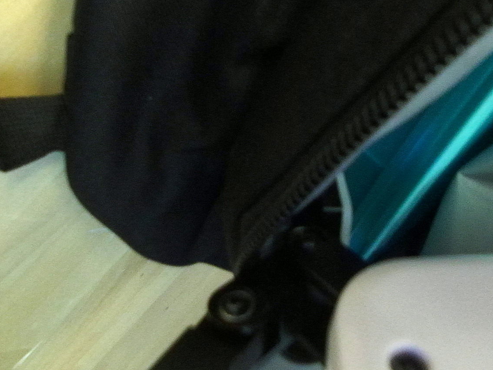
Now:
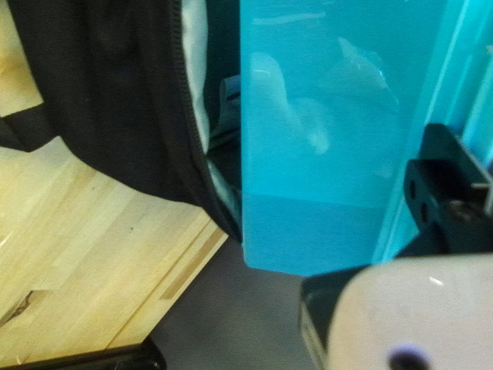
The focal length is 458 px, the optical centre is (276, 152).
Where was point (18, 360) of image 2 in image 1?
out of view
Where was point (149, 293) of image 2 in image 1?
hidden
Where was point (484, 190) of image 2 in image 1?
moved
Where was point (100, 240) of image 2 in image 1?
[132, 327]
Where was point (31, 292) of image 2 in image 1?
out of view
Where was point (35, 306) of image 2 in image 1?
out of view
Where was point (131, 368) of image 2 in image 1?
out of view
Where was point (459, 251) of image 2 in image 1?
on the gripper
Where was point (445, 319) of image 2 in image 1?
on the gripper
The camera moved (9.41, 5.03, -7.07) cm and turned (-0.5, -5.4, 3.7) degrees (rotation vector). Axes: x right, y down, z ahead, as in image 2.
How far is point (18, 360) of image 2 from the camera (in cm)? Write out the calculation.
In image 1: out of view, so can't triangulate
Depth: about 43.0 cm
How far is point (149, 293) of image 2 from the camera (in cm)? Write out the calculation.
In image 1: hidden, so can't triangulate
Depth: about 53.8 cm
